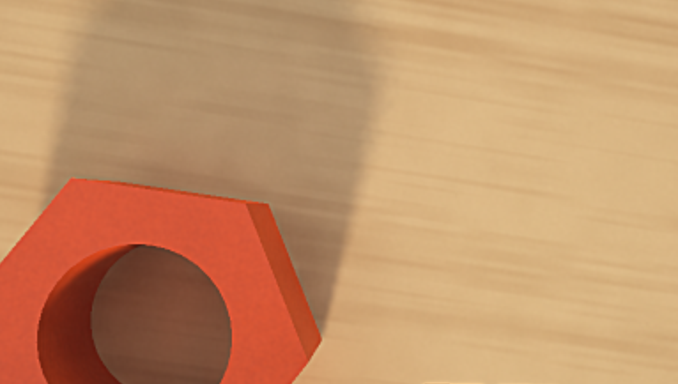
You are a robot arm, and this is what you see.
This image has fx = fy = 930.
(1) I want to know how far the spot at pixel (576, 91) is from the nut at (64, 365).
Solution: 8.3 centimeters
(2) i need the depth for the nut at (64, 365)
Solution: 13.3 centimeters
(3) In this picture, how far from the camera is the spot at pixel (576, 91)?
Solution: 14.1 centimeters
